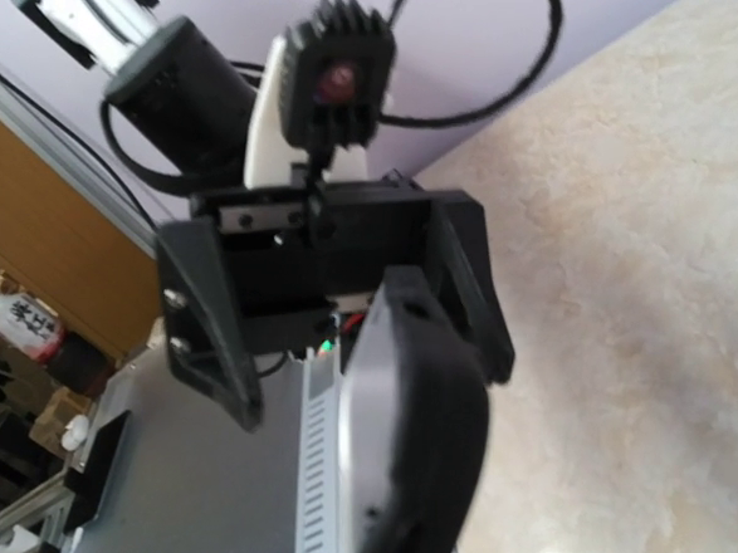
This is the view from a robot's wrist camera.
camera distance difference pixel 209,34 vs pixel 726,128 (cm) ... 21.2
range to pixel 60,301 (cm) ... 155.2
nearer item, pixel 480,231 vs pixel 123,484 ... pixel 480,231
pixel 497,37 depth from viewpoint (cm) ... 67.7
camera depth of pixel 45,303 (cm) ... 154.4
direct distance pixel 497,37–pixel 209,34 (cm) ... 31.4
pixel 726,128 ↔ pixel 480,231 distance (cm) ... 31.6
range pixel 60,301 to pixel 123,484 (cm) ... 102.3
